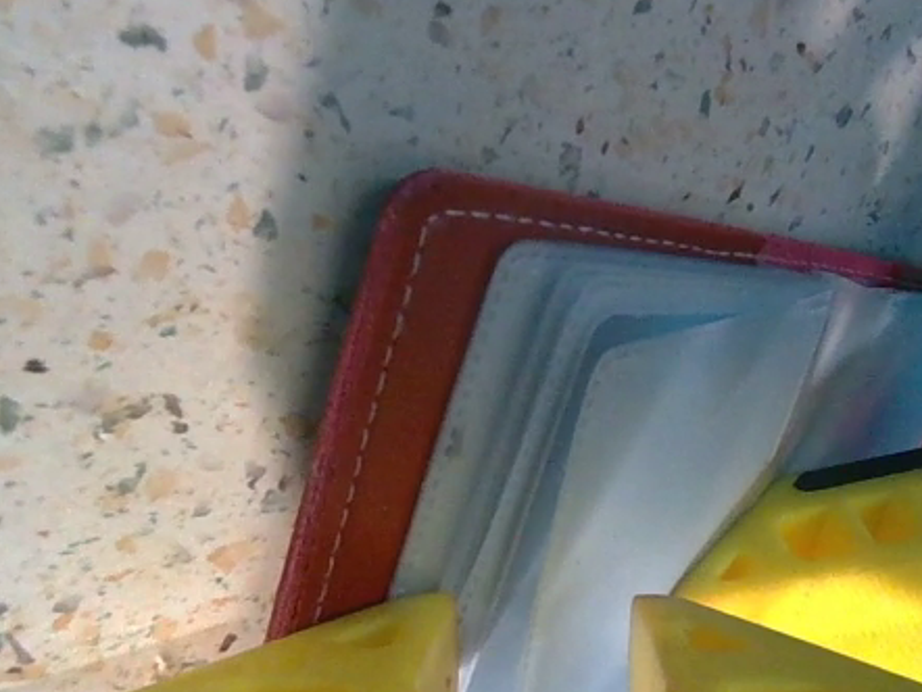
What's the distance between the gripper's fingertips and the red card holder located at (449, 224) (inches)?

2.0 in

